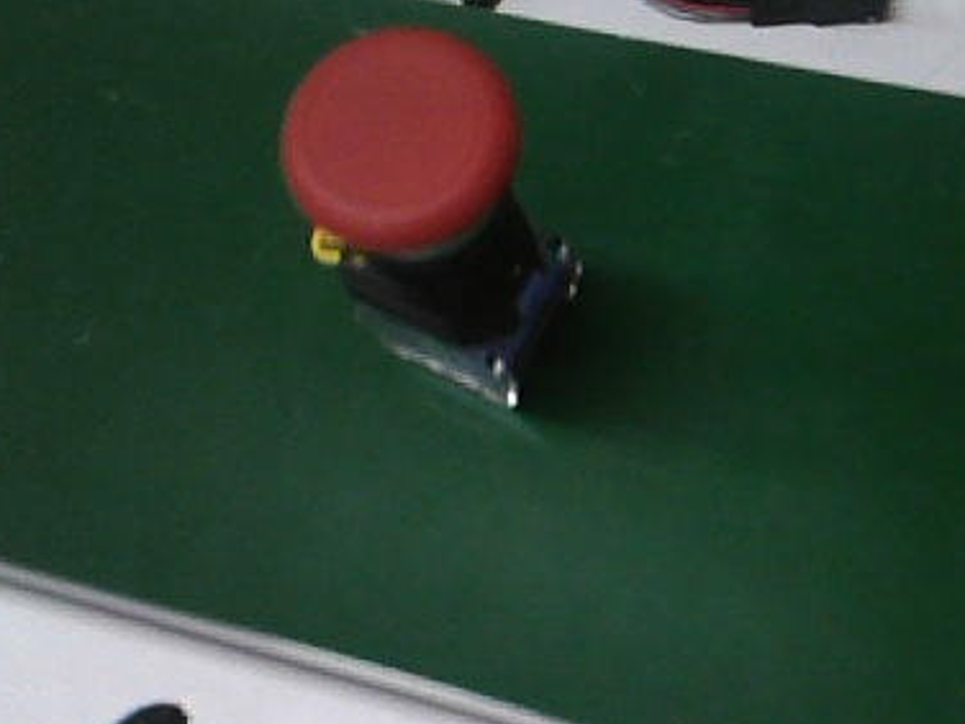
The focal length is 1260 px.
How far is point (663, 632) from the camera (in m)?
0.244
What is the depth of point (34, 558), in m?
0.263
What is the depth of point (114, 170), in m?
0.292
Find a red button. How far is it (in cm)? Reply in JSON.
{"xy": [401, 124], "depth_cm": 18.7}
